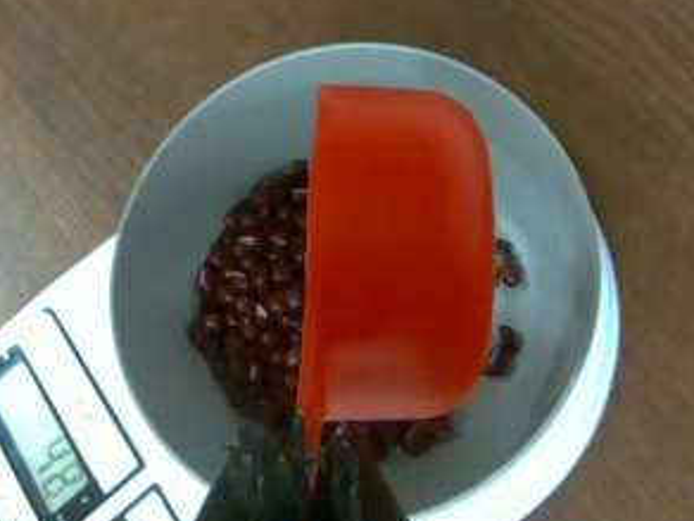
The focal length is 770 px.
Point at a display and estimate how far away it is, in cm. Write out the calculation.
Position in the image: (43, 446)
Edge pixels: (5, 375), (70, 497)
Span in the image = √((70 − 5)² + (497 − 375)²) = 138 px
Physical span ≈ 4.8 cm
Distance = focal length × physical span / span in the image = 770 × 4.8 / 138 = 26.8 cm
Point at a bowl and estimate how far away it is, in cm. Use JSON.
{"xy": [250, 129], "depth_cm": 22.0}
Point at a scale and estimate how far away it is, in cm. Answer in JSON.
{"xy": [79, 493], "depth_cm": 24.9}
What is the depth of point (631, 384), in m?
0.242
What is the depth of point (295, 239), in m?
0.225
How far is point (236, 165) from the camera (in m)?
0.224
